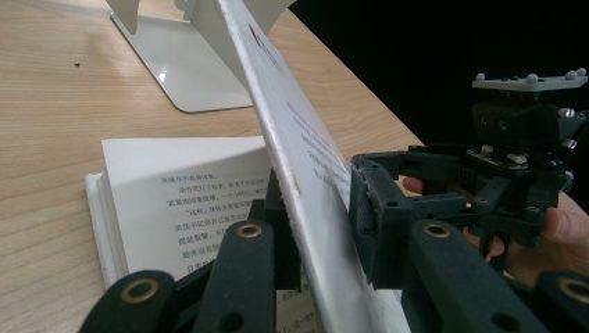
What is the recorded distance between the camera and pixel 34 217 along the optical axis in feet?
0.465

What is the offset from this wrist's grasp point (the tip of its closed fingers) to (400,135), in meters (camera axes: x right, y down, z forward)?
(0.145, -0.053, 0.325)

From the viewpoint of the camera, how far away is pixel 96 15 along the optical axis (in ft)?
0.850

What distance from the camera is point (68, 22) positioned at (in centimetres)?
23.7

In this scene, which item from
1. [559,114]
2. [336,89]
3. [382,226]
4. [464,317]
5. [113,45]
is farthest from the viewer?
[336,89]

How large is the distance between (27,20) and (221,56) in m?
0.151

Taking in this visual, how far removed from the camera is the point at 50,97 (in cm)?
18.6

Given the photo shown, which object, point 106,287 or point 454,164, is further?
point 454,164

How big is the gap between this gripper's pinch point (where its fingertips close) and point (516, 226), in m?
0.117

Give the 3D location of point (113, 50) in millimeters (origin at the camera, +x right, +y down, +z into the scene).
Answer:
(-147, -94, 242)

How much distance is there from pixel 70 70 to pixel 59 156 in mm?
78

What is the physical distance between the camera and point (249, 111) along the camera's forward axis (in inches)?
11.21

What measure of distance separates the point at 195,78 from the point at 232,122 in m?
0.056

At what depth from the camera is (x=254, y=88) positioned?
8.5cm

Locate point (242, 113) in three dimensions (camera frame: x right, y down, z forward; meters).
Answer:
(-0.048, -0.049, 0.277)

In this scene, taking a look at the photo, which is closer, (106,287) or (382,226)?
(382,226)

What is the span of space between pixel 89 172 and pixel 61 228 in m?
0.036

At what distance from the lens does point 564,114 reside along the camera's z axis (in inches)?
6.50

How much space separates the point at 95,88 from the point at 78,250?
121 millimetres

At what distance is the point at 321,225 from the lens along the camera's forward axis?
0.255 feet

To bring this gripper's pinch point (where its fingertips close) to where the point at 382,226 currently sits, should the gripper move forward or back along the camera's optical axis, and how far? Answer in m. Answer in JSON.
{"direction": "back", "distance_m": 0.037}

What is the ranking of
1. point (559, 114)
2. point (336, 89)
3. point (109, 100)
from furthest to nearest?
point (336, 89), point (109, 100), point (559, 114)

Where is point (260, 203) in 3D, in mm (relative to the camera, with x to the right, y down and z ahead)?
(-10, 11, 91)

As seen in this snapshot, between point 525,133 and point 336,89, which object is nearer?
point 525,133

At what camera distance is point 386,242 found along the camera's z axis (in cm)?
7.7

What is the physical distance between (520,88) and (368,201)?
0.160m

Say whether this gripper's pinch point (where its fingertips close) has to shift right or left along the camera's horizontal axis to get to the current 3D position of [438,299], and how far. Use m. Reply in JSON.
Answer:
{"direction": "right", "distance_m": 0.017}
